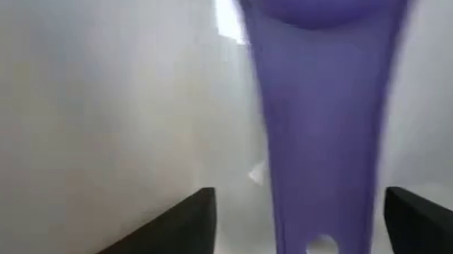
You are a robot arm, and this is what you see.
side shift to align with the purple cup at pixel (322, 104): 0.005 meters right
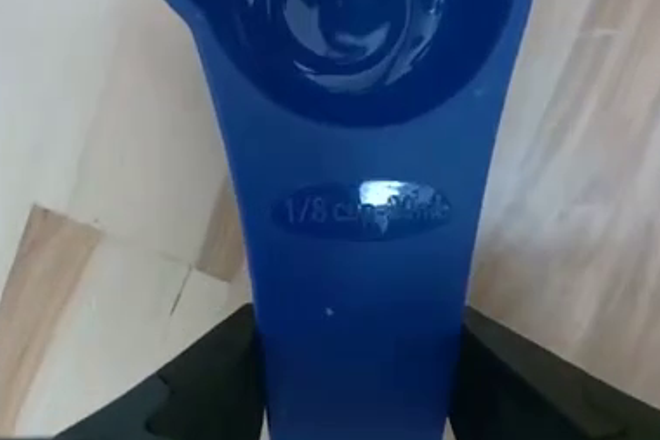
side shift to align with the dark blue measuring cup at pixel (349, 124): 0.004 meters left
